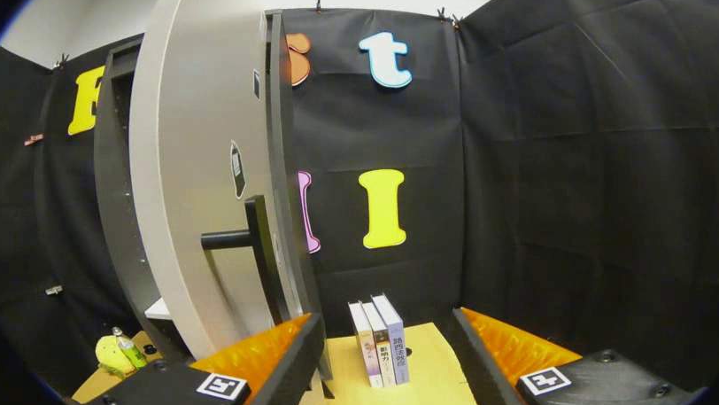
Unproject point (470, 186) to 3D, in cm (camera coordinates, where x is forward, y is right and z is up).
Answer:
(106.5, 42.9, 6.9)

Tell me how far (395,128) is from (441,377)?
0.932 metres

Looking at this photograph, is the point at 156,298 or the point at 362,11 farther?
the point at 362,11

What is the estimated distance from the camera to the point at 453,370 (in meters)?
0.625

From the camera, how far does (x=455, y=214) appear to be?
1086 mm

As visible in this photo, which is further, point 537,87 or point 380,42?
point 380,42

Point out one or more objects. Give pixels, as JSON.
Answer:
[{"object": "small green bottle", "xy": [127, 345]}, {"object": "shoe cabinet door", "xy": [200, 155]}]

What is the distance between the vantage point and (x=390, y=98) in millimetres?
996

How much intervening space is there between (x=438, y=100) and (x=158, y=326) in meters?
1.210

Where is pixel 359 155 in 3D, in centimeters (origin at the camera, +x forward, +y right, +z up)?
(100.2, -0.3, 18.8)

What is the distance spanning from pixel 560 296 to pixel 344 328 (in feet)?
2.653

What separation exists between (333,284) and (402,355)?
49.3 centimetres

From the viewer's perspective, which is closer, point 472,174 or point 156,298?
point 156,298

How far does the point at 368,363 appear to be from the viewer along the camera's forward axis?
58.1 cm

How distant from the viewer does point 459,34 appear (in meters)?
0.997

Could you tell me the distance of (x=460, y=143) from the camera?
1062mm

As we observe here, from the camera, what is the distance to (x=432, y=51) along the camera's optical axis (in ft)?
3.266

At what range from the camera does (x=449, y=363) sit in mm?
659
